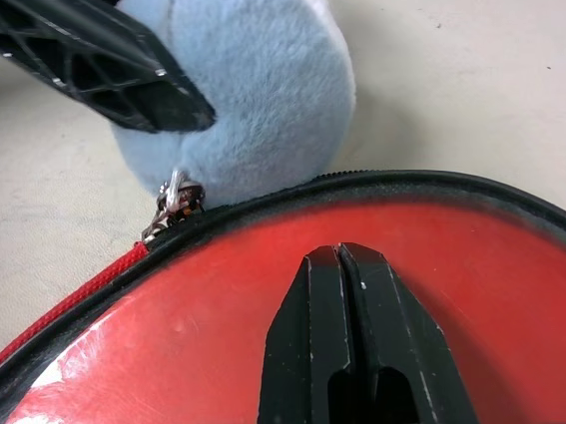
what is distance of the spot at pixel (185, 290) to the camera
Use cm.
10.7 cm
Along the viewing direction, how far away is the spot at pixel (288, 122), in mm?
106 mm
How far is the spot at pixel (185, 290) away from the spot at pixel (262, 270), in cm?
2.2 cm
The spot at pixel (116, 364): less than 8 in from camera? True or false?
true
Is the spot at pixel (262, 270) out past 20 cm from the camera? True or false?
false
